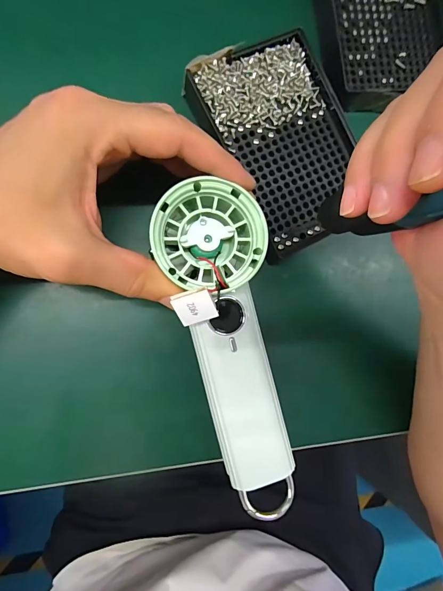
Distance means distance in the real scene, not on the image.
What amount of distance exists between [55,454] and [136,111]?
8.15 inches

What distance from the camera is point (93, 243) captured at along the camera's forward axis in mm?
157

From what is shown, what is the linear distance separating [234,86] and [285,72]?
38 millimetres

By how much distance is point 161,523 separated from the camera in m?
0.370

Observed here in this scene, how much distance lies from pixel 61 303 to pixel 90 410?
0.240ft

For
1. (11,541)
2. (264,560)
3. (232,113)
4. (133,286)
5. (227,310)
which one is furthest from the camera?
(11,541)

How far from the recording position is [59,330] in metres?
0.220

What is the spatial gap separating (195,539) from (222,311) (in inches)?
10.40

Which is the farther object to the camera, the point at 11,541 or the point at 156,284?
the point at 11,541

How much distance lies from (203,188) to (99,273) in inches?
2.81

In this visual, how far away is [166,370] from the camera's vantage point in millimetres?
239

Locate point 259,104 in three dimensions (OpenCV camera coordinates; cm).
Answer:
(2.5, -13.0, 23.2)

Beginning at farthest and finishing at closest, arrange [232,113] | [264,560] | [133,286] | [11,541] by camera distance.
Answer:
[11,541], [264,560], [232,113], [133,286]

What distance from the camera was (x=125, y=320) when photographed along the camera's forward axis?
0.232 m

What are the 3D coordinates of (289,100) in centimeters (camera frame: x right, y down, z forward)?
(4.7, -13.4, 23.6)

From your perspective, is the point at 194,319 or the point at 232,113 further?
the point at 232,113

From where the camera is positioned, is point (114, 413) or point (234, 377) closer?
point (234, 377)

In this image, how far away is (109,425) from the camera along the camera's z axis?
0.756 ft

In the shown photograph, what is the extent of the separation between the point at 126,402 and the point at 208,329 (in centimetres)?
8.8

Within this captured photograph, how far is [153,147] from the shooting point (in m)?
0.160

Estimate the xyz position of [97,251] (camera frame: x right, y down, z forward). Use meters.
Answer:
(-0.057, -0.020, 0.158)

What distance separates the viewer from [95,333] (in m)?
0.226

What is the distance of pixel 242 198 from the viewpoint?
7.34 inches
